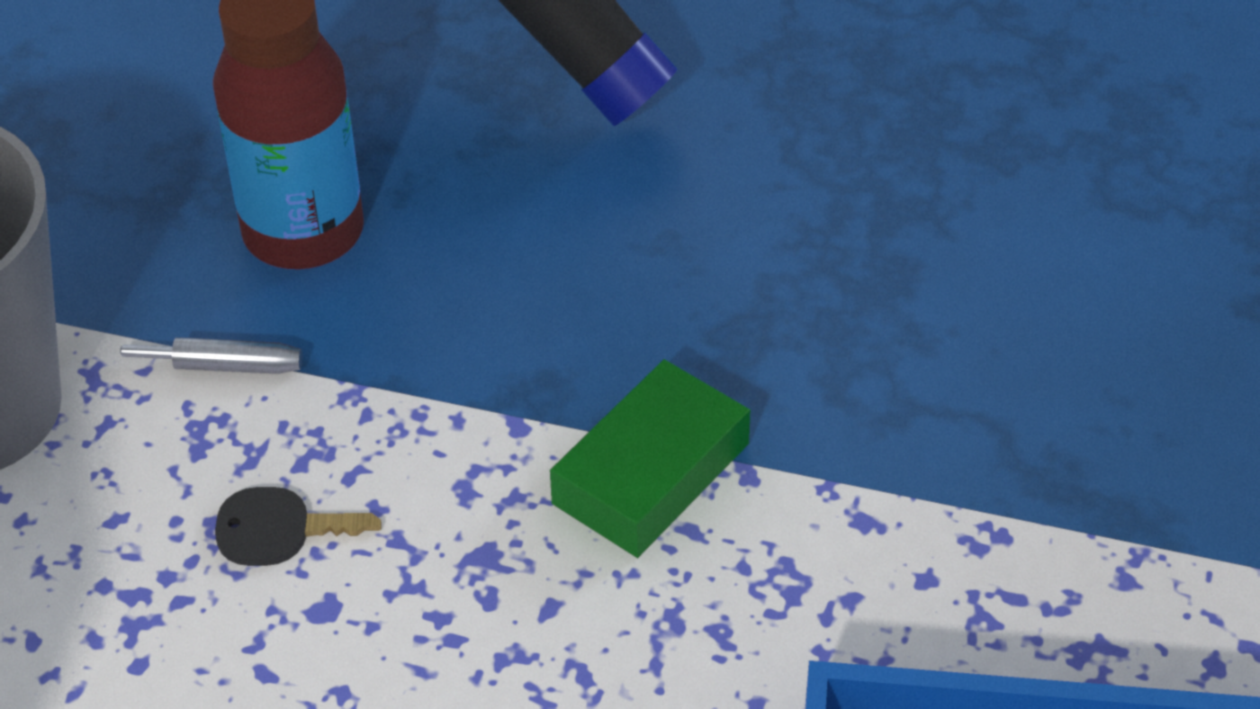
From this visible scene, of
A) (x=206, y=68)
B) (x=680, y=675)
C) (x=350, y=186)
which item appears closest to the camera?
(x=680, y=675)

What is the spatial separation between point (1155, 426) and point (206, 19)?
381 mm

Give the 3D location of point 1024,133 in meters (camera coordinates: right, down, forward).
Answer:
(0.140, -0.078, 0.849)

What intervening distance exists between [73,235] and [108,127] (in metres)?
0.054

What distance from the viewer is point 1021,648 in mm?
704

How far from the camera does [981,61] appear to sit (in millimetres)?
874

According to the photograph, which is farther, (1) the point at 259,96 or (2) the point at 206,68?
(2) the point at 206,68

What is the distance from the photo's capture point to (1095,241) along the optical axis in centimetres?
81.4

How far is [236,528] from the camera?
732 millimetres

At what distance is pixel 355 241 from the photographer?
32.11 inches

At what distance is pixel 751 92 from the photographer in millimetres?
864

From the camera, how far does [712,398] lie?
0.745 m

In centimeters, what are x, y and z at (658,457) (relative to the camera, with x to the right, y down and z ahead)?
(0.9, 3.1, 73.0)

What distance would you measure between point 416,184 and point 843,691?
26.7 cm

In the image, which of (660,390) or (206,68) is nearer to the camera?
(660,390)

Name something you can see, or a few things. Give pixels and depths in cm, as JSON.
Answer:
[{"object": "bottle", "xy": [287, 134], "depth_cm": 76.2}, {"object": "plug", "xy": [223, 355], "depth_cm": 77.1}]

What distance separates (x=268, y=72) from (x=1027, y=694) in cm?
30.2

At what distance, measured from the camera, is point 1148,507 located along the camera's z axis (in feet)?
2.425
